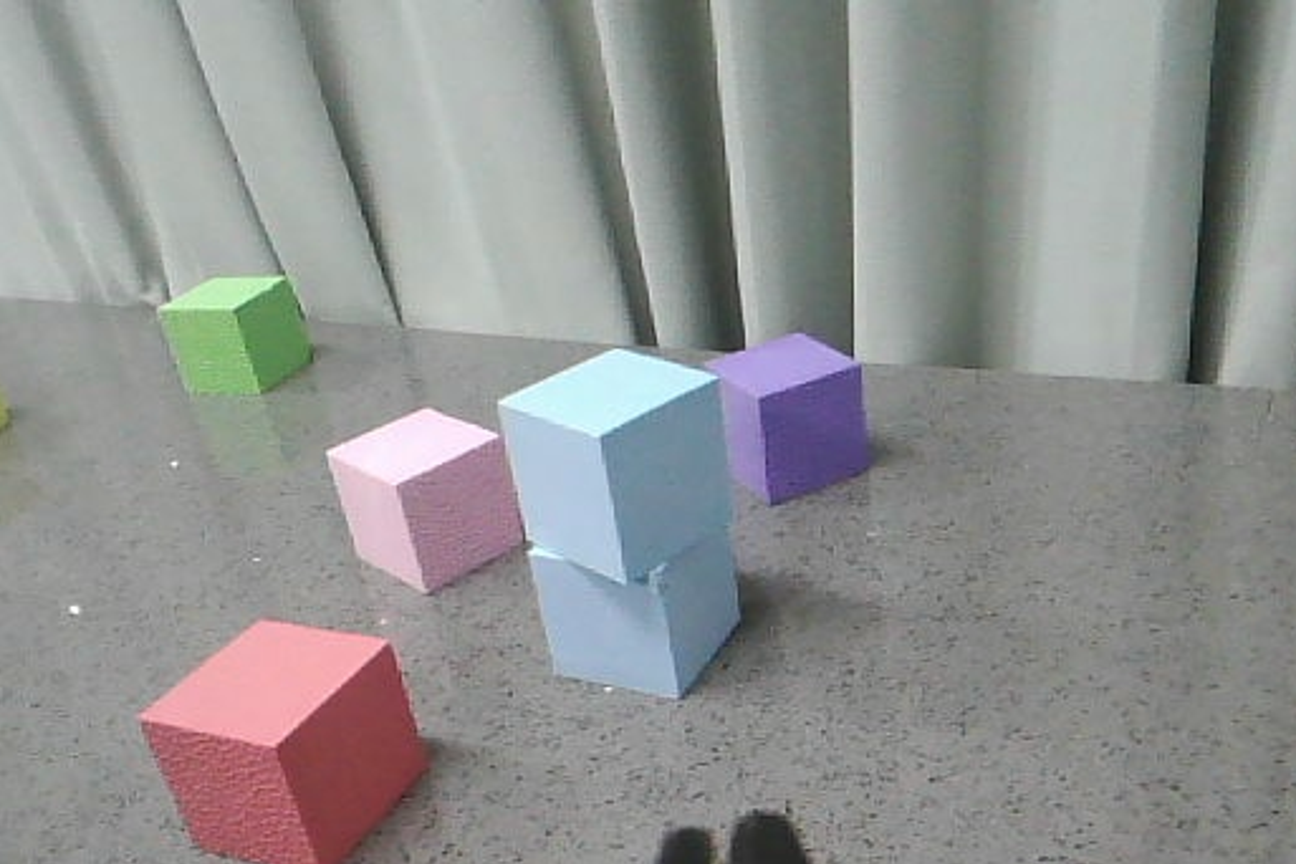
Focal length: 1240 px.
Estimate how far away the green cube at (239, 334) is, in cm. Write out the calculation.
True size ~ 8.7 cm
Edges: (176, 356), (303, 313)
Size in pixels = sqrt((303 - 176)**2 + (356 - 313)**2) = 134 px
Depth = focal length * true size / size in pixels = 1240 * 8.7 / 134 = 80.5 cm
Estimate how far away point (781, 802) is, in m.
0.442
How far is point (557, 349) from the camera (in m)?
0.847
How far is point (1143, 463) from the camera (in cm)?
62.0
